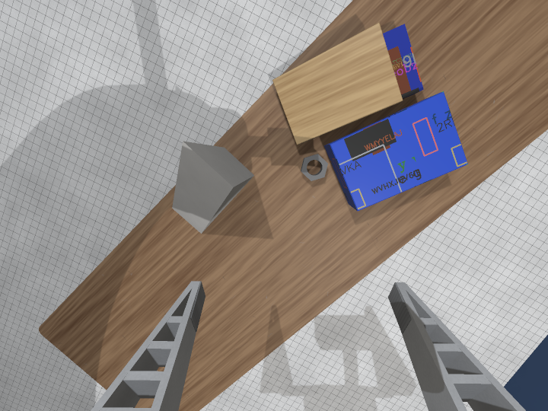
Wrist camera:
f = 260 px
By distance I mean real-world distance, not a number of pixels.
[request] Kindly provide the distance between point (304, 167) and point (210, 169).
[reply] About 124 mm.
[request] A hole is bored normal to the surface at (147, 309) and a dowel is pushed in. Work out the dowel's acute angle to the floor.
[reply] About 90 degrees.
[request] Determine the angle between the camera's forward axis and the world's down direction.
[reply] About 11 degrees.
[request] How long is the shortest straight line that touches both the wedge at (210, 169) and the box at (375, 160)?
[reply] About 84 mm.
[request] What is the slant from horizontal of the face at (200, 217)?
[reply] About 51 degrees.
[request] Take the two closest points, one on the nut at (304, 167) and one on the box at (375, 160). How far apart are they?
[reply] About 5 mm.
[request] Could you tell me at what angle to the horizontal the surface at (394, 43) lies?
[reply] About 0 degrees.
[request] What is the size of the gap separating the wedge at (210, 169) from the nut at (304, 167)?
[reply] About 52 mm.
